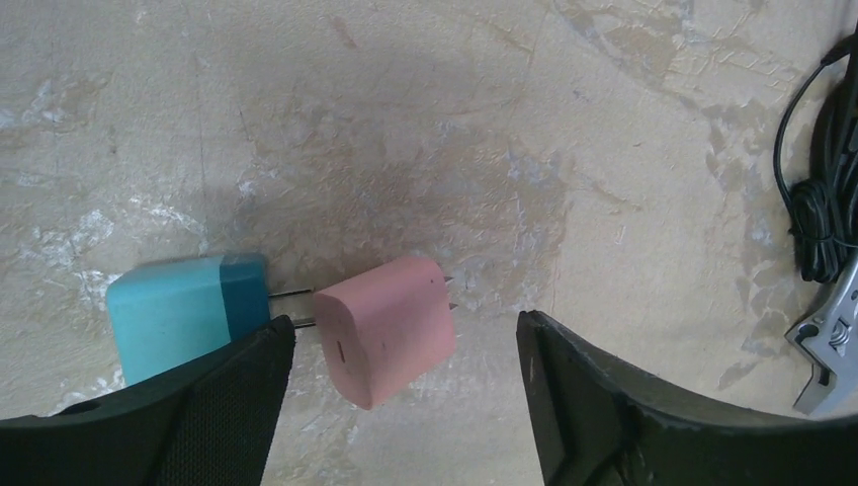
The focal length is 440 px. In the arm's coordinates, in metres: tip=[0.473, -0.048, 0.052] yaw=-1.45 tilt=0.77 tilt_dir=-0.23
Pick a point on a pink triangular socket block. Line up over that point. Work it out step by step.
Pink triangular socket block: pixel (382, 313)
Going straight down, the gripper lands at: (406, 311)
Gap right in the picture: about -0.009 m
Gap up in the picture: about 0.000 m
Picture right, in the arm's axes = (cos(yaw), sin(yaw)) = (cos(-1.45), sin(-1.45)) = (0.121, -0.993)
Picture up, in the arm's axes = (-sin(yaw), cos(yaw)) = (0.993, 0.121)
Move = gap right * picture right + gap up * picture up = -0.009 * (0.121, -0.993) + 0.000 * (0.993, 0.121) = (-0.001, 0.009) m
Target = tip + move = (0.473, -0.048) + (-0.001, 0.009) = (0.472, -0.039) m
Length of the move = sqrt((-0.001)^2 + 0.009^2) = 0.009 m
Lined up before the move (within 0.02 m)? 0.009 < 0.02, so yes
